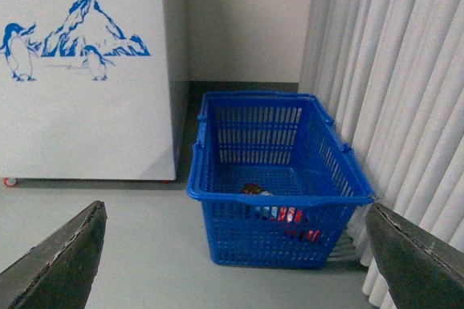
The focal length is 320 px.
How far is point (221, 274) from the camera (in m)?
0.713
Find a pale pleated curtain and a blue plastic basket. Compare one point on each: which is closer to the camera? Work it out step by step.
Pale pleated curtain: at (400, 67), depth ≈ 53.2 cm
Blue plastic basket: at (267, 230), depth ≈ 66.6 cm
Depths: 53.2 < 66.6
Closer: pale pleated curtain
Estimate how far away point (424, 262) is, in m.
0.077
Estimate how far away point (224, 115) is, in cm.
94.7
